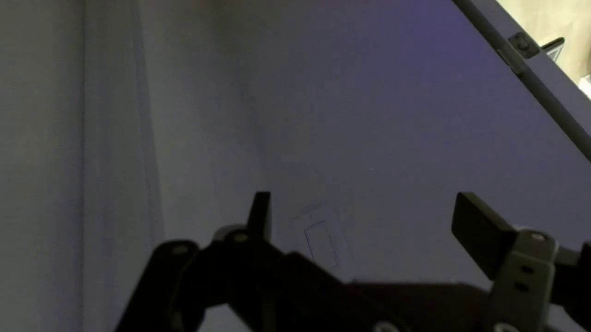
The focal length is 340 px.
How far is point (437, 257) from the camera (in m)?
0.396
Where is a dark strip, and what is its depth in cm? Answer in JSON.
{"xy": [554, 105], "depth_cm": 56.4}
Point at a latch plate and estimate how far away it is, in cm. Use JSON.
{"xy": [524, 45], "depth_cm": 60.2}
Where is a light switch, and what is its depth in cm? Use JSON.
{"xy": [321, 245], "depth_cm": 47.5}
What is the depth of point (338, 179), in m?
0.486
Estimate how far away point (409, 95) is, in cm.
46.7
